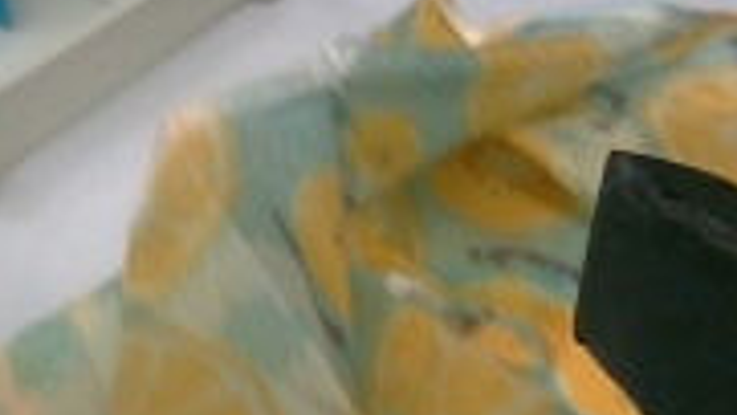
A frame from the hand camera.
Estimate the distance between the camera and the cloth at pixel 449,347.
16.5 cm

how far the cloth at pixel 449,347 from the tray at pixel 124,14
18.5 cm

What's the z-distance of pixel 59,14 from the camera?
34.8 cm

The tray at pixel 124,14: how much farther than pixel 690,303?
20.5 cm

